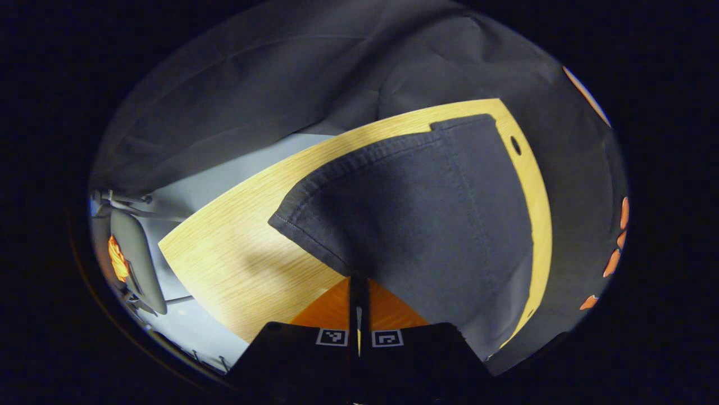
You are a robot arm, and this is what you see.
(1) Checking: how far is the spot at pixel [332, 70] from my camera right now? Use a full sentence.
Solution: The camera depth at the spot at pixel [332, 70] is 42.2 centimeters.
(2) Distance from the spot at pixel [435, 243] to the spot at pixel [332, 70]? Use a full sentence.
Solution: The real-world distance between the spot at pixel [332, 70] and the spot at pixel [435, 243] is approximately 62.3 centimeters.
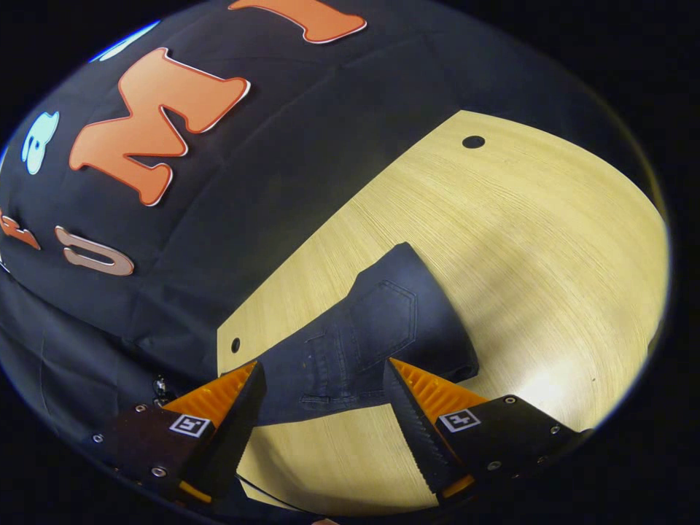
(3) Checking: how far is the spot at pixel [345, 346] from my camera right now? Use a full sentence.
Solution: The camera depth at the spot at pixel [345, 346] is 32.0 centimeters.
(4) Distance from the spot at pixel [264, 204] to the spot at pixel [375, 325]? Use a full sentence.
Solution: The real-world distance between the spot at pixel [375, 325] and the spot at pixel [264, 204] is approximately 36.3 centimeters.
